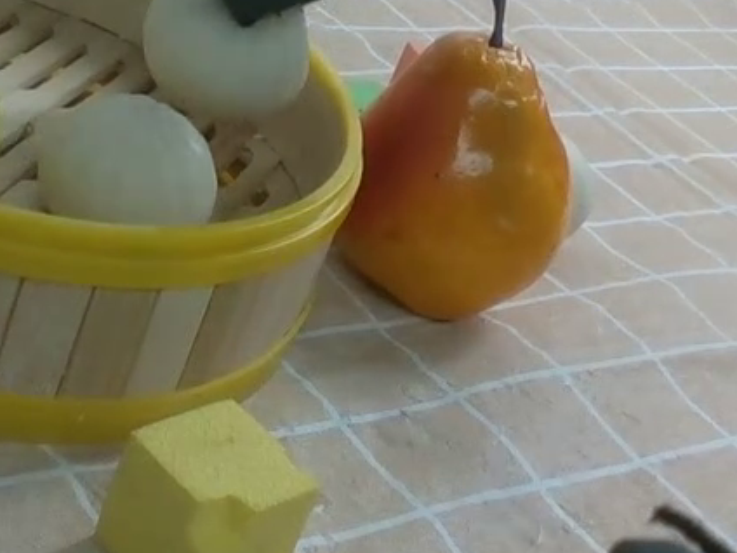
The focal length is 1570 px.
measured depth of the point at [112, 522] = 37.5 cm
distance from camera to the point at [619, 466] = 50.3 cm
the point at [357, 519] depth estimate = 42.8 cm
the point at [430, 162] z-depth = 50.3 cm
